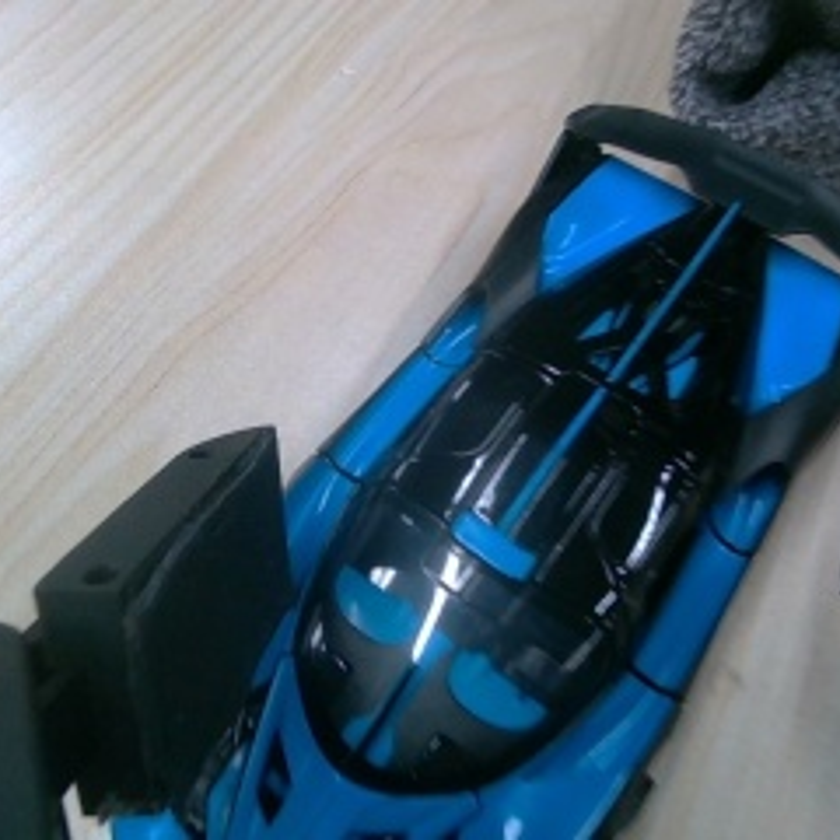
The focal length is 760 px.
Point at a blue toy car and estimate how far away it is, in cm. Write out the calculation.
Pixel: (533, 505)
Opposite edges: (351, 421), (715, 623)
Size in pixels = √((715 - 351)² + (623 - 421)²) = 416 px
Actual size ≈ 6.1 cm
Depth = focal length × actual size / size in pixels = 760 × 6.1 / 416 = 11.1 cm
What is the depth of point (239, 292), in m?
0.155
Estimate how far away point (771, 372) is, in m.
0.121
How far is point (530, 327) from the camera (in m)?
0.118
